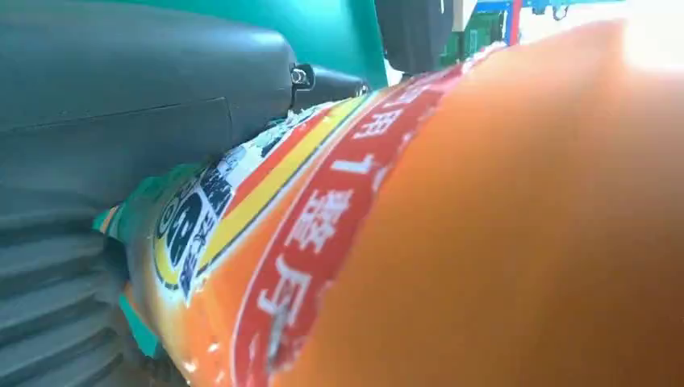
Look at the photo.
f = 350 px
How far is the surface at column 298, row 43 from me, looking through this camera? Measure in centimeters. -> 45.3 cm
